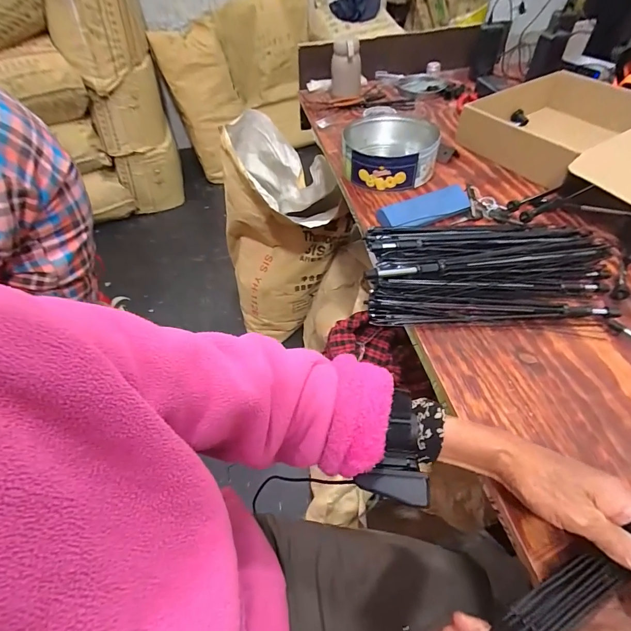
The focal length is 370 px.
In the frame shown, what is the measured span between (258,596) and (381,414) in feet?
0.761

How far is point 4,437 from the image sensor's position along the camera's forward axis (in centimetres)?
16.7

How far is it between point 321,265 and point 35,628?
3.779 feet

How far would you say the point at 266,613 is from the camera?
1.212ft

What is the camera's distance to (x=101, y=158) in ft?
6.876

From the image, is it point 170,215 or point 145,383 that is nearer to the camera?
point 145,383

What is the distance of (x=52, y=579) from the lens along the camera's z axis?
0.168 m

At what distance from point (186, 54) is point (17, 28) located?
832 millimetres

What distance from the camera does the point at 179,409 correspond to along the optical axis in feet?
0.856

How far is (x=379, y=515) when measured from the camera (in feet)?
2.931

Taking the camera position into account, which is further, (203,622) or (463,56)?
(463,56)

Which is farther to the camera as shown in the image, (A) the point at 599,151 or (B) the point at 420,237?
(A) the point at 599,151

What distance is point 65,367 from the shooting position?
191mm

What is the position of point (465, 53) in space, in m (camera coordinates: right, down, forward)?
(0.485, -0.848, 1.193)

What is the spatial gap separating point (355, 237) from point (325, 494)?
2.524ft

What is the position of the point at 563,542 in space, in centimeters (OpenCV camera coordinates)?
(22.7, 20.8, 33.8)

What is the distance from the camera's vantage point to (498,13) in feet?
3.514

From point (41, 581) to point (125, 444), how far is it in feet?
0.220

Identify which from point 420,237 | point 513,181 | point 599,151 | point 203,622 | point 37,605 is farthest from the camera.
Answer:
point 513,181

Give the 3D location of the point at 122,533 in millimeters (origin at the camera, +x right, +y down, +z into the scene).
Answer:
(-114, 128, 217)

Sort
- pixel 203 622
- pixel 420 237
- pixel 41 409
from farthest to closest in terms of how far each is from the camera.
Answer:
pixel 420 237 > pixel 203 622 > pixel 41 409

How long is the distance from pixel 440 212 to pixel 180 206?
2036 mm

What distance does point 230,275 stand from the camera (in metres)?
1.935
